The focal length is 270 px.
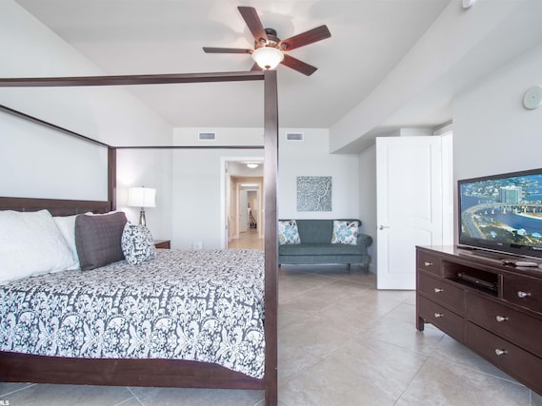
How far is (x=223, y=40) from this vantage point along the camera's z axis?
2.51m

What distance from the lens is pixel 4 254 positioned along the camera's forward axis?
1597 millimetres

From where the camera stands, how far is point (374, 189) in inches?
177

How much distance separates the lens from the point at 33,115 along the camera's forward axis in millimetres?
2218

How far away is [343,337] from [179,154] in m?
4.33

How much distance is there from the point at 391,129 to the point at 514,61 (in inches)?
69.6

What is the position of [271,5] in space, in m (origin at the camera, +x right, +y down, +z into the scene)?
(0.00, -1.53, 2.06)

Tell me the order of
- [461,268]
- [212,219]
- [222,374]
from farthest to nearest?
[212,219]
[461,268]
[222,374]

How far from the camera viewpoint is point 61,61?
248 cm

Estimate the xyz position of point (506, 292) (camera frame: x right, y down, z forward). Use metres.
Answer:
(1.42, 0.54, 1.59)

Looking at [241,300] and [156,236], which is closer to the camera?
[241,300]

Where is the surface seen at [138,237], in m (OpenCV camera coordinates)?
(-1.12, 0.29, 2.27)

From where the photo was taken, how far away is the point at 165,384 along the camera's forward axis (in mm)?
1484

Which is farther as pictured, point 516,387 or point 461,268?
point 461,268

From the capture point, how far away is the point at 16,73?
2.07m

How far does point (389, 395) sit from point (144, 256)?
201 centimetres

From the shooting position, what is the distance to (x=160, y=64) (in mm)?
2925

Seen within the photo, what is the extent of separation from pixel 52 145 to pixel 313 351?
9.25 feet

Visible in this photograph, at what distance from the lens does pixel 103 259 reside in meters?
2.09

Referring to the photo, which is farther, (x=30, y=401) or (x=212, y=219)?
(x=212, y=219)

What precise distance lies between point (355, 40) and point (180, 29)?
1592 millimetres

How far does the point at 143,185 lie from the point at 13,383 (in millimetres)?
2723

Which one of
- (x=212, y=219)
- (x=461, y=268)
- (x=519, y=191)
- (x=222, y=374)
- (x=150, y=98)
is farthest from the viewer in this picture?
(x=212, y=219)
